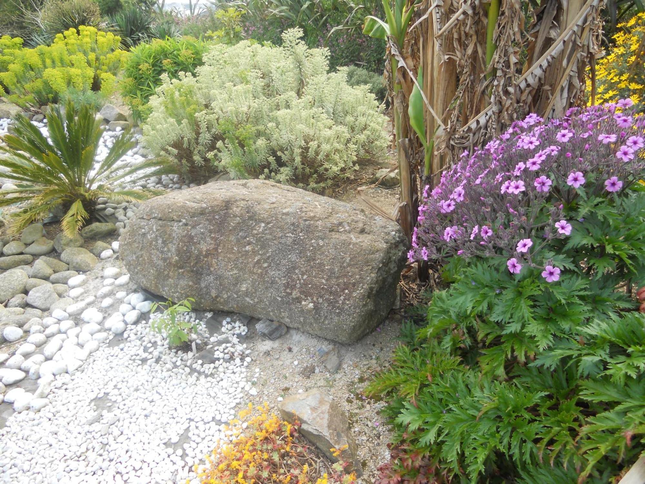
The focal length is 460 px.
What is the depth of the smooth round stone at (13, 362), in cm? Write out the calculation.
Edges: (6, 361), (24, 361)
Real size ≈ 11.3 cm
Size in pixels = 24 − 6 = 18 px
Depth = focal length × real size ÷ size in pixels = 460 × 11.3 ÷ 18 = 288.8 cm
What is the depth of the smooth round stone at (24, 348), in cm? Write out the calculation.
Edges: (16, 354), (34, 344)
Real size ≈ 13.9 cm
Size in pixels = √((34 − 16)² + (354 − 344)²) = 21 px
Depth = focal length × real size ÷ size in pixels = 460 × 13.9 ÷ 21 = 304.5 cm
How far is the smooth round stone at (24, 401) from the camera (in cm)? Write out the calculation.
Edges: (27, 392), (18, 412)
Real size ≈ 13.1 cm
Size in pixels = √((27 − 18)² + (412 − 392)²) = 22 px
Depth = focal length × real size ÷ size in pixels = 460 × 13.1 ÷ 22 = 273.9 cm
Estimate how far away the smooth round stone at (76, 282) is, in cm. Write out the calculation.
Edges: (67, 284), (86, 277)
Real size ≈ 16.7 cm
Size in pixels = √((86 − 67)² + (284 − 277)²) = 20 px
Depth = focal length × real size ÷ size in pixels = 460 × 16.7 ÷ 20 = 384.1 cm
